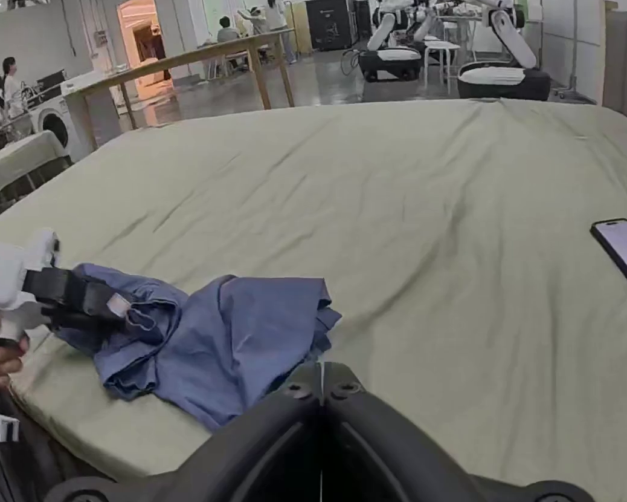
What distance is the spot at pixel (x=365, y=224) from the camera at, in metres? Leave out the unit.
0.485

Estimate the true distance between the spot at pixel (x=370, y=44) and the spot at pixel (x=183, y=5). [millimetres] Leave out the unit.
4782

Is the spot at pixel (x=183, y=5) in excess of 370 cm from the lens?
Yes.

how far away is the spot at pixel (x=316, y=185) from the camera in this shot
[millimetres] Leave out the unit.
607

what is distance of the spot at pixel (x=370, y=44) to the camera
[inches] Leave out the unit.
133.0

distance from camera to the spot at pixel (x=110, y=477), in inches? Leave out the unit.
10.5

